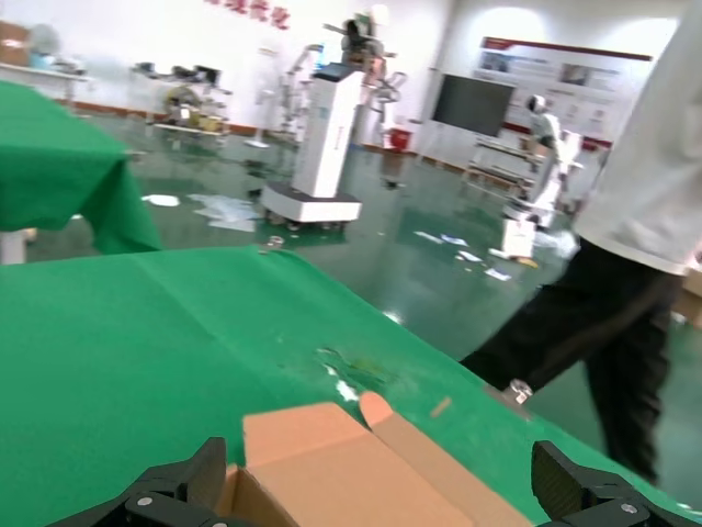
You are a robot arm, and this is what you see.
Prompt: Distance of the box lid seen at x=329, y=471 from the lens?
Response: 36.4 centimeters

Prompt: Which is the far one, the surface at x=66, y=172 or the surface at x=443, y=362?
Response: The surface at x=66, y=172

Prompt: Does the surface at x=496, y=60 lie beyond 300 centimeters of the camera? True or false?
Response: True

Prompt: Is the surface at x=278, y=100 further back in the scene than the surface at x=183, y=271? True or false?
Response: True

Prompt: Under 38 centimeters from the camera, the surface at x=238, y=287? True or false?
Response: False

Prompt: Now find how far the surface at x=66, y=172 is from the box lid seen at x=329, y=471.
Response: 123.2 centimeters

Prompt: Say whether the surface at x=132, y=291 is located less than 100 centimeters from the camera that shot this. True or false?
Response: True

Prompt: distance the surface at x=132, y=291 and the surface at x=443, y=362
Response: 45.6 centimeters

